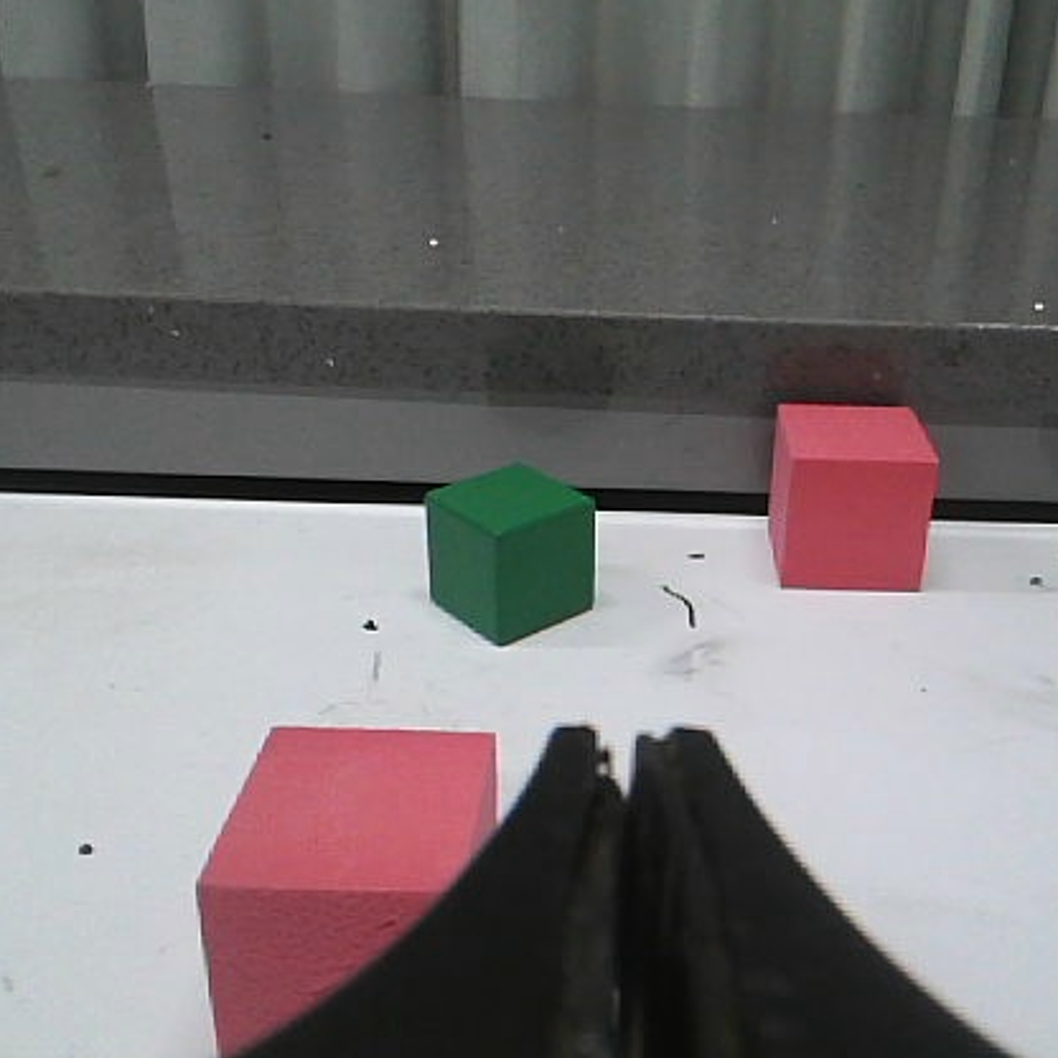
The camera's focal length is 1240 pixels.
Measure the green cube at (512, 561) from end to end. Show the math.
True size ≈ 7.0 cm
Opposite edges: (507, 467), (517, 639)
Size in the image = sqrt((517 - 507)^2 + (639 - 467)^2) = 172 px
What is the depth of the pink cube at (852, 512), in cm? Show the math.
True size ≈ 7.8 cm
Opposite edges: (849, 589), (857, 409)
Size in the image = sqrt((857 - 849)^2 + (589 - 409)^2) = 180 px
Distance from the camera = focal length * true size / size in the image = 1240 * 7.8 / 180 = 53.7 cm
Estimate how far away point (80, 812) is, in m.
0.382
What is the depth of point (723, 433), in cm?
56.8
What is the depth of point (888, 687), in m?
0.459
